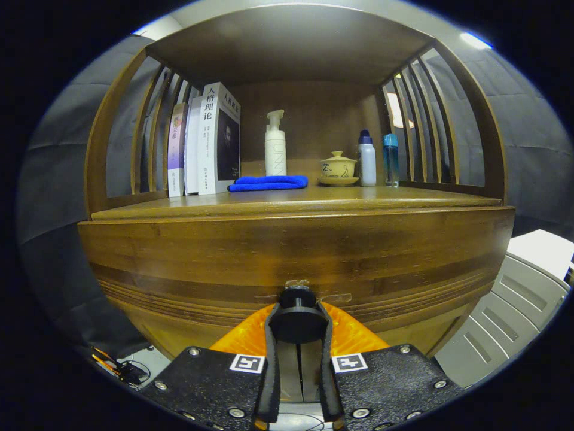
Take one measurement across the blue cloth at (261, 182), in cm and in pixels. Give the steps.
Actual span ≈ 13.7 cm
Edge pixels: (231, 184), (307, 181)
Span in the image = √((307 − 231)² + (184 − 181)²) = 76 px
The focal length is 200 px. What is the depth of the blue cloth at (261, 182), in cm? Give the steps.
Depth = focal length × actual span ÷ span in the image = 200 × 13.7 ÷ 76 = 36.1 cm
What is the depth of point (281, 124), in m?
0.44
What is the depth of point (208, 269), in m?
0.14
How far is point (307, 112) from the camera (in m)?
0.44
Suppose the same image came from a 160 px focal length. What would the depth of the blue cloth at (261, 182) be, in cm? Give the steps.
Depth = focal length × actual span ÷ span in the image = 160 × 13.7 ÷ 76 = 28.8 cm
